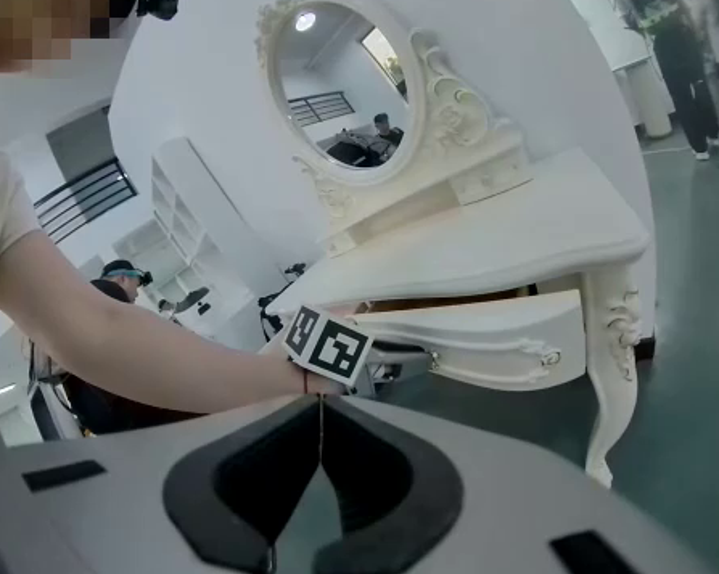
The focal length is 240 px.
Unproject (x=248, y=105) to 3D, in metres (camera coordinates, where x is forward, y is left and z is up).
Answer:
(0.825, 0.455, 0.784)

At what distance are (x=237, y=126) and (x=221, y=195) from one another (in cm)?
52.5

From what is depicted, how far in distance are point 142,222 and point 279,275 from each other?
283.2 centimetres

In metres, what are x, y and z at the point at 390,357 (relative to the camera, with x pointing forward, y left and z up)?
(0.306, -0.040, -0.090)

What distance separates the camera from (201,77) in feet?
2.682

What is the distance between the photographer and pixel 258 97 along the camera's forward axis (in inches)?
30.62

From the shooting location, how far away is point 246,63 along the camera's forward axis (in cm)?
68.6

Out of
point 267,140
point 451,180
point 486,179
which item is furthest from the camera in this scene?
point 267,140

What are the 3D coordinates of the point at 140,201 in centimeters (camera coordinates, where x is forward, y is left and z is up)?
(253.9, 307.5, 121.9)

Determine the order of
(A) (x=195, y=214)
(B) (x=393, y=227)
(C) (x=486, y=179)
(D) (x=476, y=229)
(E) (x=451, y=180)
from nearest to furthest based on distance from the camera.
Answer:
1. (D) (x=476, y=229)
2. (C) (x=486, y=179)
3. (E) (x=451, y=180)
4. (B) (x=393, y=227)
5. (A) (x=195, y=214)

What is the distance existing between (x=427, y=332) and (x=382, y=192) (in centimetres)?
55.0

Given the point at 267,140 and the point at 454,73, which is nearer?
the point at 454,73

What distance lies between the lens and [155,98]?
107.6cm

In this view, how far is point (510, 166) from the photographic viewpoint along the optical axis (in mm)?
431

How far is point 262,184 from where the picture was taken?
109.6 cm

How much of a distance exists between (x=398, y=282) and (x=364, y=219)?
1.306 feet

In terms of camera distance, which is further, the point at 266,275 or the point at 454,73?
the point at 266,275

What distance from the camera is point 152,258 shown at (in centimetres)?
279.0

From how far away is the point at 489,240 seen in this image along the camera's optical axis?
1.183ft

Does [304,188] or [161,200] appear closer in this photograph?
[304,188]

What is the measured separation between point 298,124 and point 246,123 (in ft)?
1.122

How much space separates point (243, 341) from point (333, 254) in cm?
82.8

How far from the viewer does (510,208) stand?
405 mm
